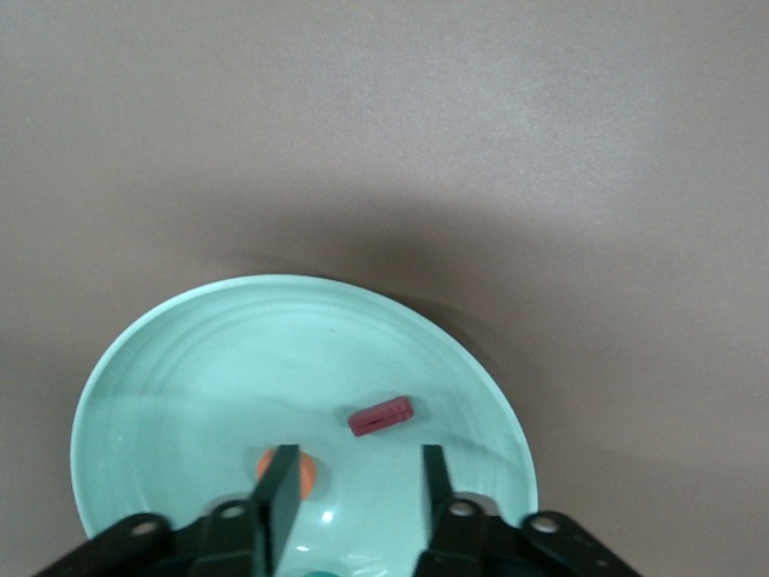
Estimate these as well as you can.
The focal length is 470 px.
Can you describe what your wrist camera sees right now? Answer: A round, pale turquoise dish sits on a plain greyish-brown surface, with a small dark red piece and an orange object in it. My two black gripper fingers reach in from the bottom of the view, and one of them partly hides the orange object. A bit of something teal also shows at the bottom edge.
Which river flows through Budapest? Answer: The Danube flows through Budapest.
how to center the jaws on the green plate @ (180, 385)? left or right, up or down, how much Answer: 0.081 m left and 0.018 m up
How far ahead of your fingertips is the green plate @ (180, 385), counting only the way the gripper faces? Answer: Approx. 0.042 m
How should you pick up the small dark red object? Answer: Close your fingers gently across its narrow sides and lift it straight up, keeping clear of the dish beneath it.
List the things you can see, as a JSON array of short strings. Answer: ["pale turquoise dish", "small dark red object", "orange object partly hidden by a gripper finger", "teal object at the bottom edge", "black gripper fingers", "greyish-brown surface"]
